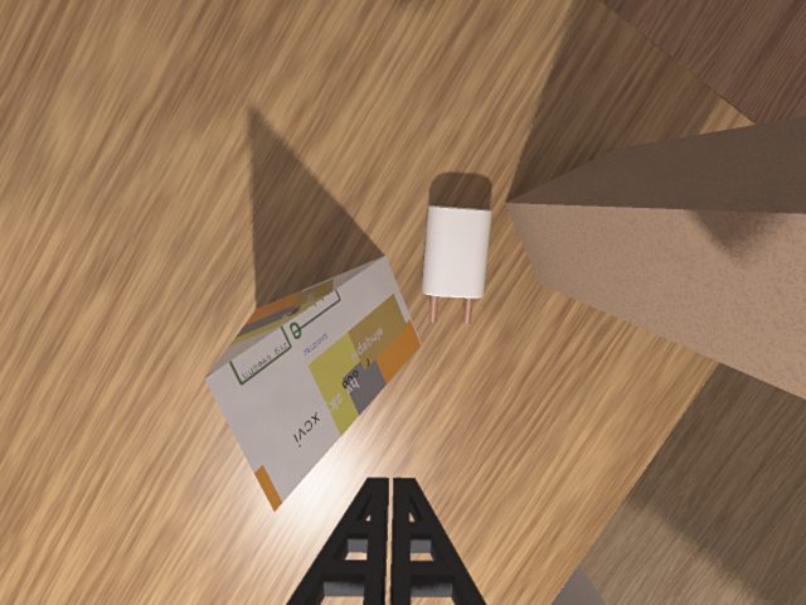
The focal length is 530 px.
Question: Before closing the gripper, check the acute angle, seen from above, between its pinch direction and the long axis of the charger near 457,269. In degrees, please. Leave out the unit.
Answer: 86

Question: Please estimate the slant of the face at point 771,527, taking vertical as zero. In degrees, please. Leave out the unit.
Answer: 0

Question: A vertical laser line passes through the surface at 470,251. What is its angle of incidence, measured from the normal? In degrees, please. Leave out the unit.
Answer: 1

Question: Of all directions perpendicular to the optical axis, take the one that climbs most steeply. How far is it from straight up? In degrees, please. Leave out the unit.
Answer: 77

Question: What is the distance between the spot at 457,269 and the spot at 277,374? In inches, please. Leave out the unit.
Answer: 4

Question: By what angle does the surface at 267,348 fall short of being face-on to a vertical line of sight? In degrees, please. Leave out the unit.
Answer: 56

